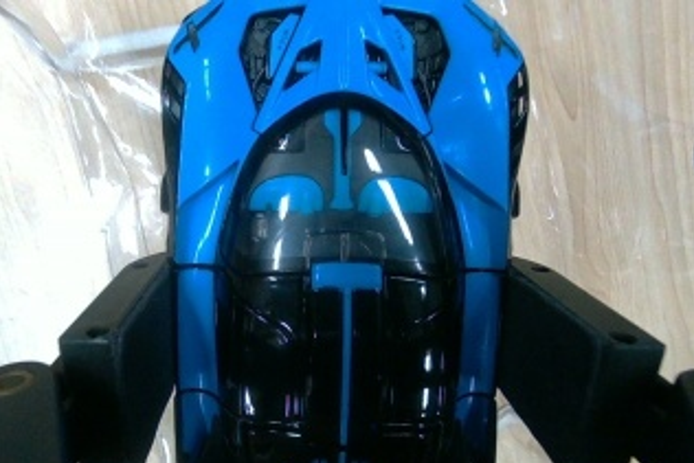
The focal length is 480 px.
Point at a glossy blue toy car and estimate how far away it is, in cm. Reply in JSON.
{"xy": [345, 104], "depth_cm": 7.7}
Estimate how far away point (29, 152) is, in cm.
21.9
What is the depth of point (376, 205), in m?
0.076
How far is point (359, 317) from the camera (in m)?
0.073
